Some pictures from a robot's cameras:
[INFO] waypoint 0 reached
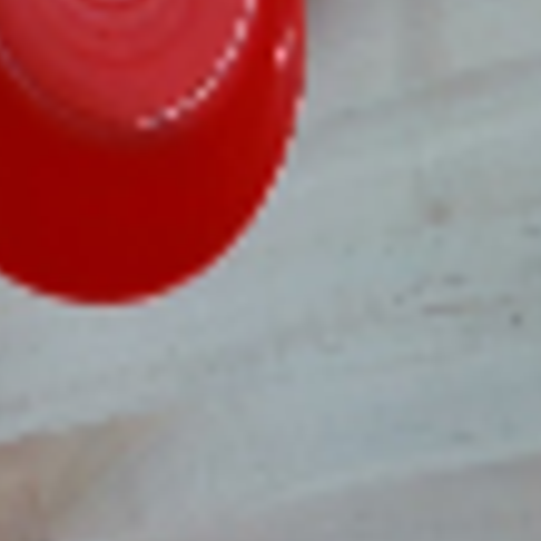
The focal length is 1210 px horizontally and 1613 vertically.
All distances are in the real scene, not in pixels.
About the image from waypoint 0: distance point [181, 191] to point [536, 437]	5.7 in
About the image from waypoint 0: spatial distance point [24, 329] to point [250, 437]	3.2 in
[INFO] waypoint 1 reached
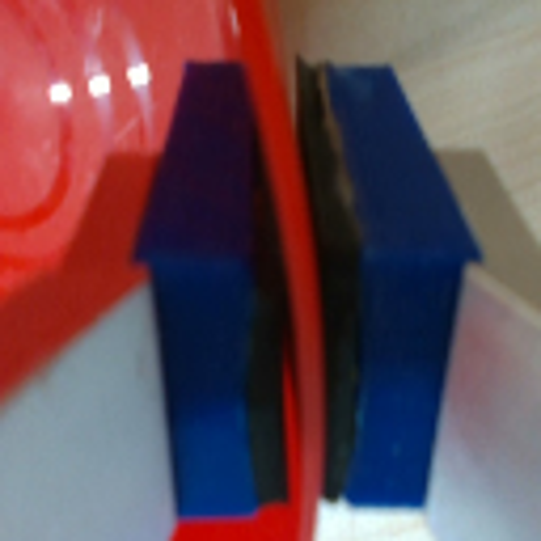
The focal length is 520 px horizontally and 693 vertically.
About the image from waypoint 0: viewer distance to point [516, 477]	16.7 in
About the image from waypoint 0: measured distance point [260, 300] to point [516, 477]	4.0 in
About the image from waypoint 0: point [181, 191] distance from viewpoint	14.2 in
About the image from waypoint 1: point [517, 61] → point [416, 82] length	1.0 in
